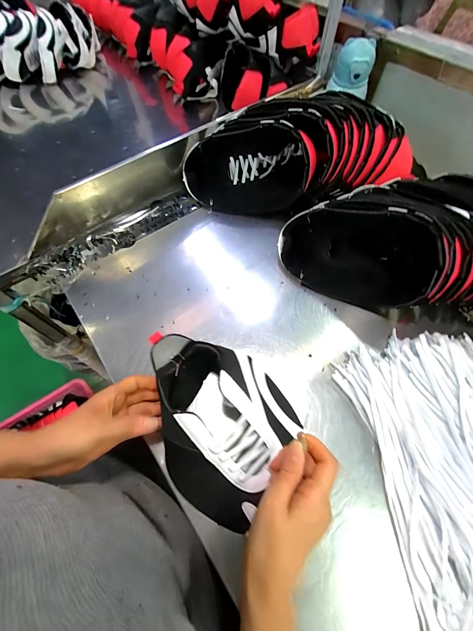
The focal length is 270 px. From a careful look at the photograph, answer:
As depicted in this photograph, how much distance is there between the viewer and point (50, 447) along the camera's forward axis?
0.26m

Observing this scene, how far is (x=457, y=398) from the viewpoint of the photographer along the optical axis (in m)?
0.34

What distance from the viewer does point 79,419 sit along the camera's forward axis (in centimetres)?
28.0

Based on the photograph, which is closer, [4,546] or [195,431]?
[4,546]

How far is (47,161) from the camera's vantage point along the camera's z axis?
0.64 meters

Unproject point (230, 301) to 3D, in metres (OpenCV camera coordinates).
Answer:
(-0.011, -0.023, 0.447)

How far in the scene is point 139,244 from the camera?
51.1 cm

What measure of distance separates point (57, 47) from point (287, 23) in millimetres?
754

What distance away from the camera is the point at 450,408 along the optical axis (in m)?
0.33

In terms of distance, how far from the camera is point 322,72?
1.917ft

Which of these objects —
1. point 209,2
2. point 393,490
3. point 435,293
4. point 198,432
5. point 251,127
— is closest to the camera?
point 198,432

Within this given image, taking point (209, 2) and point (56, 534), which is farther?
point (209, 2)

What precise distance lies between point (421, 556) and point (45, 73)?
1348mm

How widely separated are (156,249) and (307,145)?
1.051ft

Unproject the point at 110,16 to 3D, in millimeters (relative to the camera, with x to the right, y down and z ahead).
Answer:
(-428, -1013, 909)

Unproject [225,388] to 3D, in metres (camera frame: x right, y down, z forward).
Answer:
(-0.012, 0.080, 0.296)

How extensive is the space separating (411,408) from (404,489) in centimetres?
9.2

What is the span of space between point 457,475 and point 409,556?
102 mm

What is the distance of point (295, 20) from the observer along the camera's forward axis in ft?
1.75

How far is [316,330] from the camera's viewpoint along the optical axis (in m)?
0.42

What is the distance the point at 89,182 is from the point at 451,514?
64.6 centimetres

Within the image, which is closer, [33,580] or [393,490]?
[33,580]

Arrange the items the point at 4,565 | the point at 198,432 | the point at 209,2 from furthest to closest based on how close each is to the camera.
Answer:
the point at 209,2, the point at 198,432, the point at 4,565
